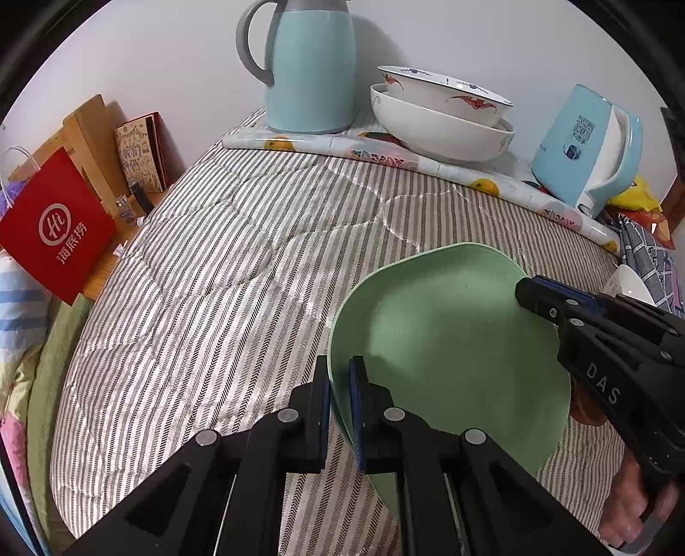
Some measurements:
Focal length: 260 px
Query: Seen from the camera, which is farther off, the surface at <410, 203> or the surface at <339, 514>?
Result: the surface at <410, 203>
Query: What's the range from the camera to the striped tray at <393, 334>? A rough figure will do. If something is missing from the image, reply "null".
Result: null
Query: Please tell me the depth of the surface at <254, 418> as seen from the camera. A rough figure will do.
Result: 14 cm
